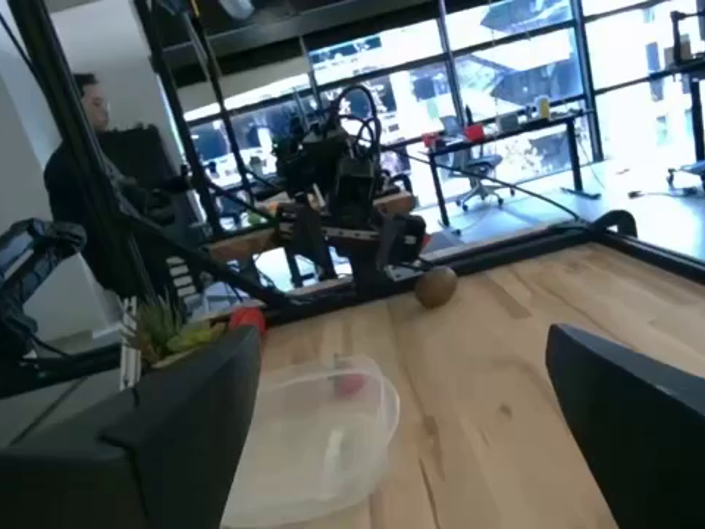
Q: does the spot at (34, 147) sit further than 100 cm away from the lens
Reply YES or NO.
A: YES
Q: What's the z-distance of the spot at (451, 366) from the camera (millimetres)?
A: 503 mm
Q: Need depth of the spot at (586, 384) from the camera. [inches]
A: 3.5 in
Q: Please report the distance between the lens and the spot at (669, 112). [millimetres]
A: 3746 mm
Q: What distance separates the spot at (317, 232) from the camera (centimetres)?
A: 56.7 cm
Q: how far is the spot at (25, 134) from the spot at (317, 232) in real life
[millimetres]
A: 3493 mm
